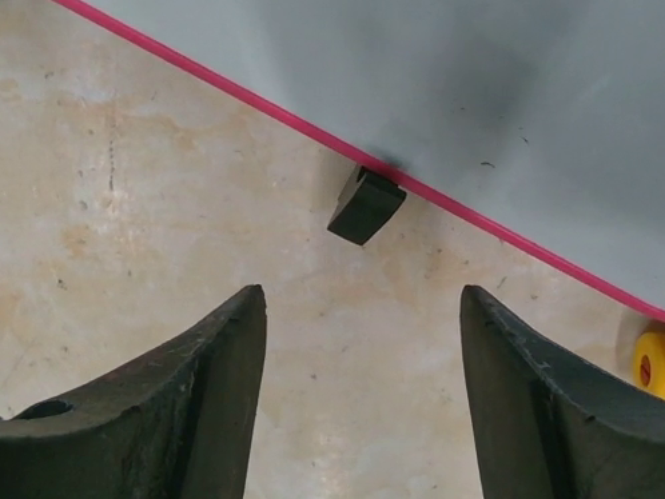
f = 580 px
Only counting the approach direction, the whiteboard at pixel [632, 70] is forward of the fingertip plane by 10 mm.
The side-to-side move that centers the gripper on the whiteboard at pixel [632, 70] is 51 mm right.
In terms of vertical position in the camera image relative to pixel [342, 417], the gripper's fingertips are further up.
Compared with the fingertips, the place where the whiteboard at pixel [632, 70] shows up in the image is higher.
